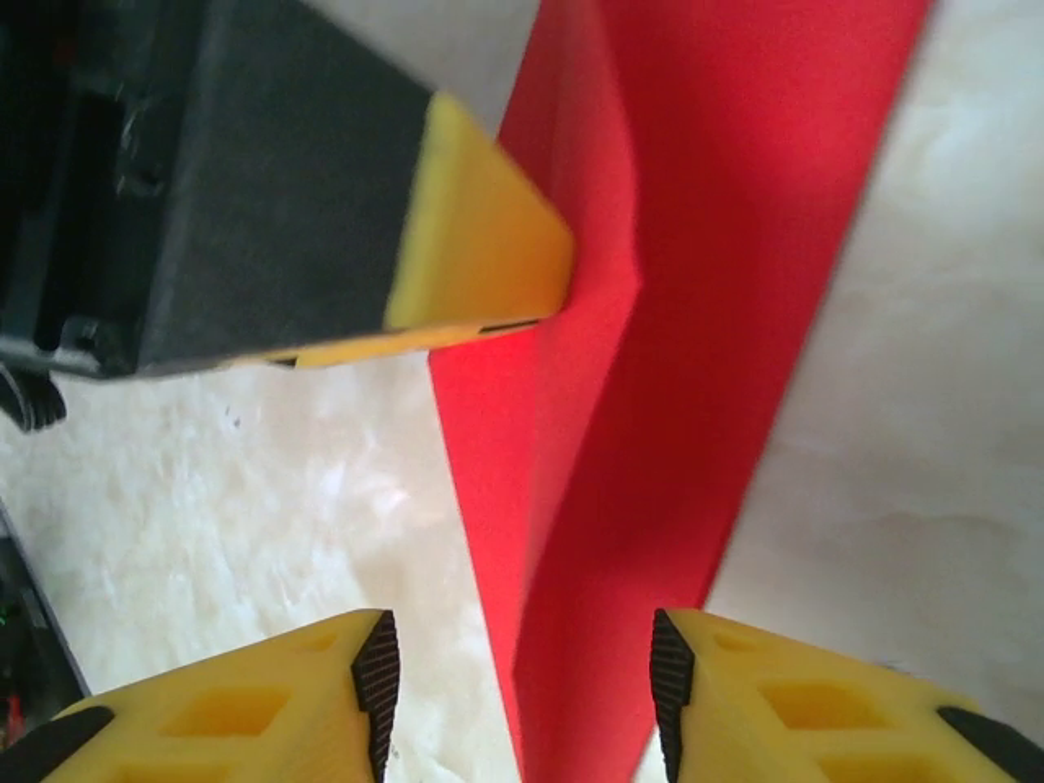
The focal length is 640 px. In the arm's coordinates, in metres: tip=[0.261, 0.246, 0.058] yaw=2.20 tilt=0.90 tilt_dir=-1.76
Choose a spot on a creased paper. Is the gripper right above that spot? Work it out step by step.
Creased paper: at (718, 245)
Where the gripper would land: (669, 604)
Error right in the image ≈ 0.014 m
Error up in the image ≈ 0.069 m
Image right, in the arm's axes = (cos(yaw), sin(yaw)) = (cos(2.20), sin(2.20)) = (-0.589, 0.808)
Image up, in the arm's axes = (-sin(yaw), cos(yaw)) = (-0.808, -0.589)
Move = error right · image right + error up · image up = 0.014 · (-0.589, 0.808) + 0.069 · (-0.808, -0.589) = (-0.064, -0.029) m
Goal = tip + move = (0.261, 0.246) + (-0.064, -0.029) = (0.197, 0.217) m
Length of the move = √((-0.064)² + (-0.029)²) = 0.070 m
Lined up (within 0.02 m)? 0.070 ≥ 0.02, so no
